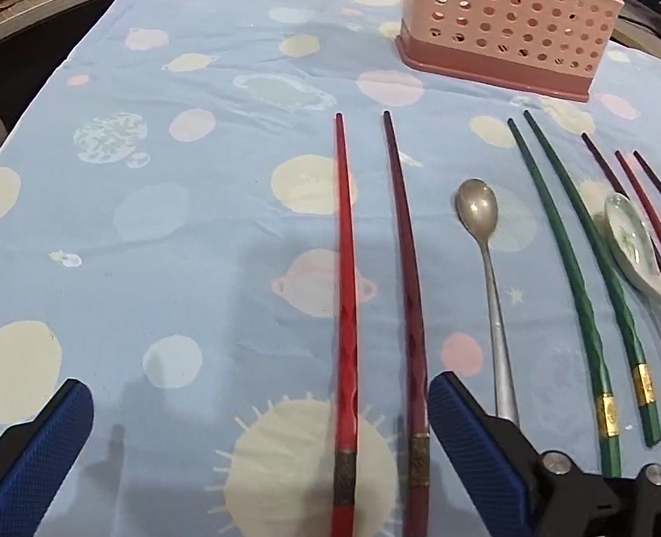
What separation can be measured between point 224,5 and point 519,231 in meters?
0.345

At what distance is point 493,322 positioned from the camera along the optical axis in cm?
17.6

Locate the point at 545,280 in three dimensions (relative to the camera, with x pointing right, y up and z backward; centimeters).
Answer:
(11.0, -0.6, -19.1)

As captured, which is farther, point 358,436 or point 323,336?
point 323,336

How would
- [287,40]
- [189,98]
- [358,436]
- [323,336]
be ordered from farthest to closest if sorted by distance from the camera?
[287,40], [189,98], [323,336], [358,436]

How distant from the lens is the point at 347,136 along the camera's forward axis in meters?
0.243

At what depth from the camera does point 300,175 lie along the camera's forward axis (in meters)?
0.221

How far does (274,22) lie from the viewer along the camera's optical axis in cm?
32.6

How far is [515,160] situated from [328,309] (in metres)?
0.164

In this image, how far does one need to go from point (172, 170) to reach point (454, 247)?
15.7 cm

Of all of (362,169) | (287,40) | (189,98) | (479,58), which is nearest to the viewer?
(362,169)

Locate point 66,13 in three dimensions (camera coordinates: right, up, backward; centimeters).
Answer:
(-27.6, 28.3, -32.3)

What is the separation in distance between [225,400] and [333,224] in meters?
0.098

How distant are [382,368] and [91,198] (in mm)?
176

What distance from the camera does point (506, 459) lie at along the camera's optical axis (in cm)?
7.6

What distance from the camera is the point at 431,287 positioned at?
18.5 cm

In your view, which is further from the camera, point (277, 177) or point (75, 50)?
point (75, 50)

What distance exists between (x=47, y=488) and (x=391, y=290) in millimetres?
150

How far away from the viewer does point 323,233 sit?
0.650 ft

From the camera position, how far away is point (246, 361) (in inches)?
6.21

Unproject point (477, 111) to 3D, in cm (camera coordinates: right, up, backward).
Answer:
(10.9, 11.0, -27.1)

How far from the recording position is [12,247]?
0.574 feet

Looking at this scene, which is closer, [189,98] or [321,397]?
[321,397]
